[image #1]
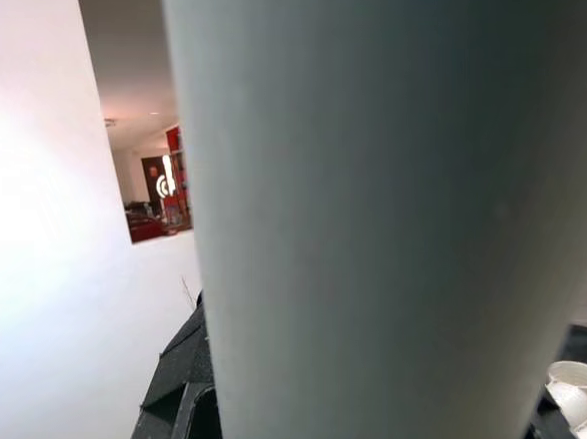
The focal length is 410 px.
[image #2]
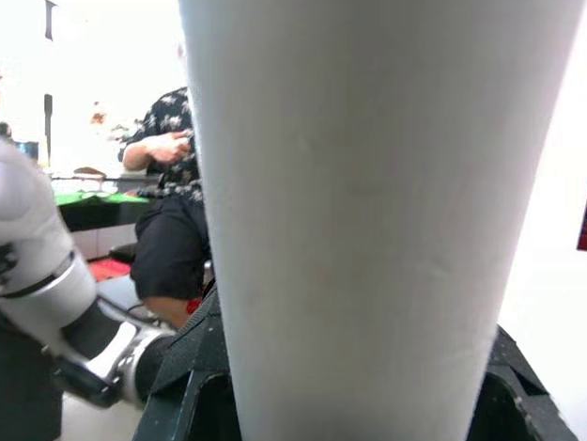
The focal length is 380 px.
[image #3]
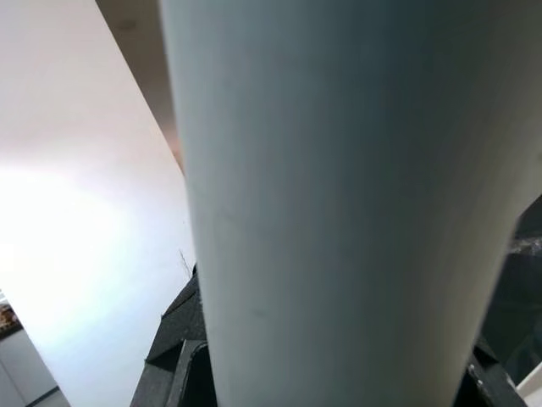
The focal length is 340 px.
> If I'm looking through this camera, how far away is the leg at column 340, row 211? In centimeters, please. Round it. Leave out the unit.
6
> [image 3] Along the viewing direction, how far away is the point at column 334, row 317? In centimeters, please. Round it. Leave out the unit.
6
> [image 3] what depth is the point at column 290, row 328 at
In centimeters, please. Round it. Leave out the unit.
6
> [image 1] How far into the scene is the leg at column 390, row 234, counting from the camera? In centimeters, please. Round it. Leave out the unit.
5
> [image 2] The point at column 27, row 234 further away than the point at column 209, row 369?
yes
